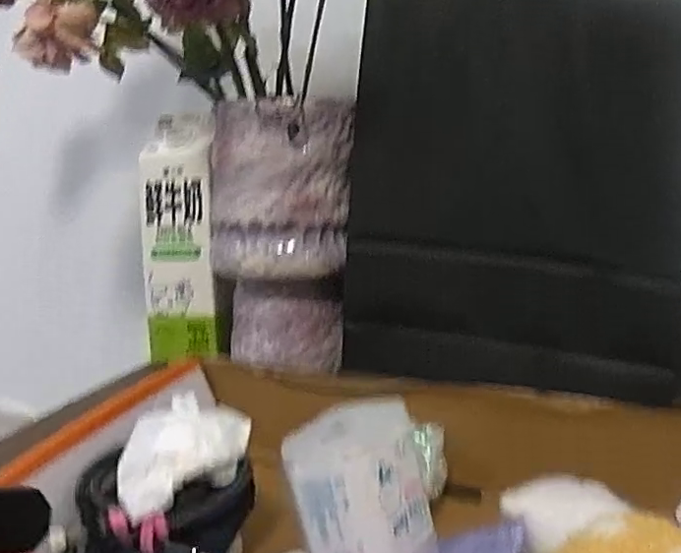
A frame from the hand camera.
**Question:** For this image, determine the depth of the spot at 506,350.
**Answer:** Approximately 51.9 centimeters.

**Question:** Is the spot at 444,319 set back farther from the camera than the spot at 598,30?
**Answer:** yes

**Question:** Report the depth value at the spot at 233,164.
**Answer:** Close to 58.8 centimeters.

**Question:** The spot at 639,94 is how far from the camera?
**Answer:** It's about 44.2 centimeters away.

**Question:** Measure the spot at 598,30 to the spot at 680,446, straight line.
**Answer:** That's roughly 27.8 centimeters.

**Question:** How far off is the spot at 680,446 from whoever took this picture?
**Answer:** It's 36.4 centimeters away.

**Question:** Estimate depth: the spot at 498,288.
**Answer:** About 51.7 centimeters from the camera.

